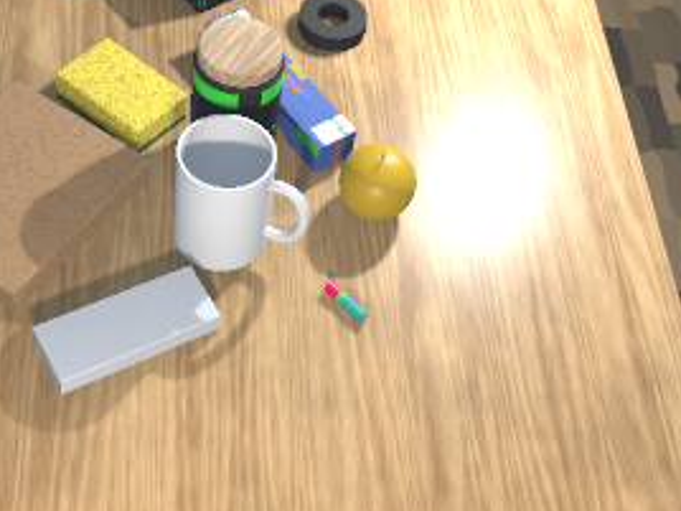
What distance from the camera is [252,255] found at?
1145 mm

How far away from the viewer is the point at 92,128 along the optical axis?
1183 millimetres

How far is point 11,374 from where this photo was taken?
1.063 m

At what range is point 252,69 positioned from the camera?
1096 mm

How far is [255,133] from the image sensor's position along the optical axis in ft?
3.618

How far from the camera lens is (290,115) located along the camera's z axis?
1206 millimetres

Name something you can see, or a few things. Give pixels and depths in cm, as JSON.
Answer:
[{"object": "box", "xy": [11, 194], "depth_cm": 113.1}, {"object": "mug", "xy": [229, 214], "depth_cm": 107.8}]

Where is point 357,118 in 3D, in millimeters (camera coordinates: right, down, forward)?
(16, -133, 1263)

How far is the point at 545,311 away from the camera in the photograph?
1.157 m

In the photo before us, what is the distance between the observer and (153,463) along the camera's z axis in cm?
103.3
